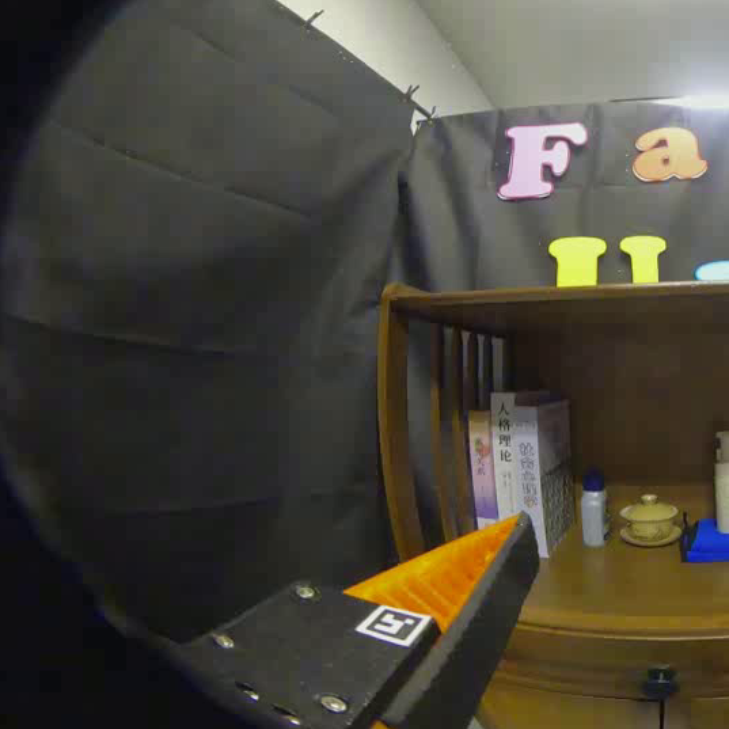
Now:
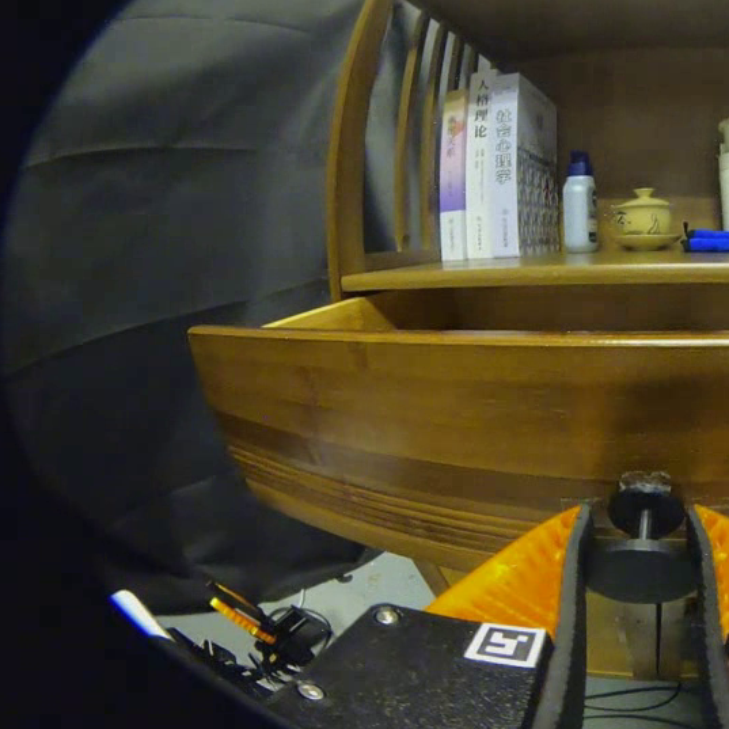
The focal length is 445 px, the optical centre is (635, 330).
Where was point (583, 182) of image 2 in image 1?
[597, 498]
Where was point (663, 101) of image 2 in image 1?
[666, 391]
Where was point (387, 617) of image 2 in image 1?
on the gripper
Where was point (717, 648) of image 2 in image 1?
on the gripper
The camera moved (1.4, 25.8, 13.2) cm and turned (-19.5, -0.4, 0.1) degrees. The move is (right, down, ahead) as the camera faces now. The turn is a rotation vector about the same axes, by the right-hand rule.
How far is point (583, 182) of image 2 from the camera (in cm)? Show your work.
In image 1: (597, 498)
Lens distortion: too large to triangulate
Depth ≈ 50.1 cm
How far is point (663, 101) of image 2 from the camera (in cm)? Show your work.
In image 1: (666, 391)
Lens distortion: too large to triangulate
Depth ≈ 57.7 cm
